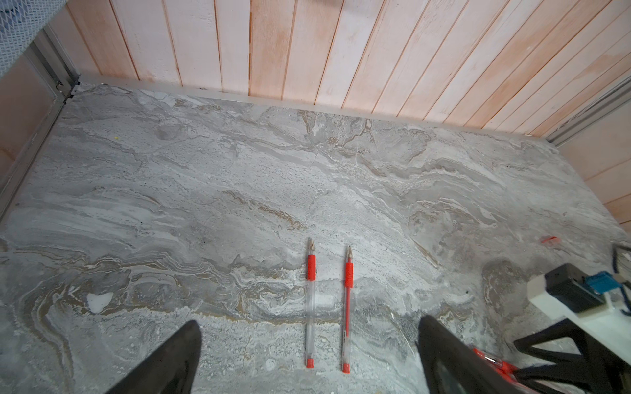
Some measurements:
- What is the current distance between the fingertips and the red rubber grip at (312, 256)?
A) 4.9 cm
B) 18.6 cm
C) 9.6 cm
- B)
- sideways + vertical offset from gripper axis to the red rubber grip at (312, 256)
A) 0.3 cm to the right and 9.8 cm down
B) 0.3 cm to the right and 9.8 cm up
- A)
